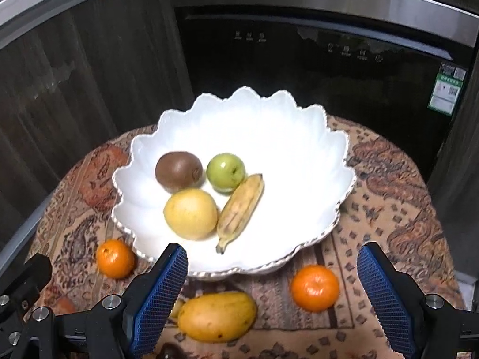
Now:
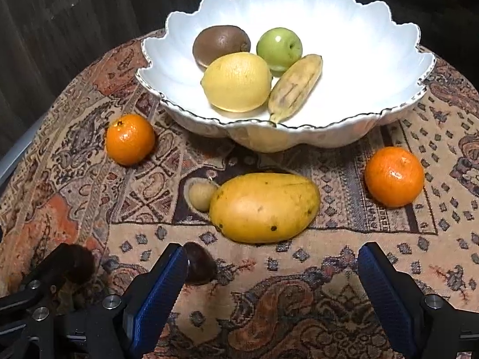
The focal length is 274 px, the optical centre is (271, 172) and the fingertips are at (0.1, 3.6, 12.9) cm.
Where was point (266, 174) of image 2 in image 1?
[214, 295]
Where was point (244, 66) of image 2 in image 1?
[192, 207]
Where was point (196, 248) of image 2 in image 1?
[171, 346]
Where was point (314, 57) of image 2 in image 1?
[254, 179]
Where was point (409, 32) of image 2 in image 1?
[339, 142]
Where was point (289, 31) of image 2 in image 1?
[232, 156]
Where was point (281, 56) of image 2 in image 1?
[226, 182]
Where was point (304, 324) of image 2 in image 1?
out of view
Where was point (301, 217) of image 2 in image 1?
[240, 326]
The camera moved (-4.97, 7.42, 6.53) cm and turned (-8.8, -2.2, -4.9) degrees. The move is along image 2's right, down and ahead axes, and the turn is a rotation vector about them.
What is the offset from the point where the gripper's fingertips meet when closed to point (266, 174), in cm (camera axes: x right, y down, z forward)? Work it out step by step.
Match in image 1: (214, 295)
Lens distortion: too large to triangulate
Estimated depth ~ 18.6 cm
Right of the camera = (x - centre x) * depth / focal length = (266 - 271) * 18.6 / 274 = -0.3 cm
Down from the camera = (y - centre y) * depth / focal length = (174 - 172) * 18.6 / 274 = 0.1 cm
From the fingertips = (right, down, depth) - fingertips = (-0.3, 0.1, 18.6) - (0.1, 3.6, 12.9) = (-0.4, -3.5, 5.7) cm
Would the fingertips close on that exact spot? no
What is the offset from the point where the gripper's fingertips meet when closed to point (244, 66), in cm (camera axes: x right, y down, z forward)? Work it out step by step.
Match in image 1: (192, 207)
Lens distortion: too large to triangulate
Estimated depth ~ 21.3 cm
Right of the camera ~ -2.3 cm
Down from the camera ~ -8.8 cm
From the fingertips = (right, down, depth) - fingertips = (-2.3, -8.8, 21.3) - (0.1, 3.6, 12.9) = (-2.4, -12.4, 8.4) cm
Would the fingertips close on that exact spot? no
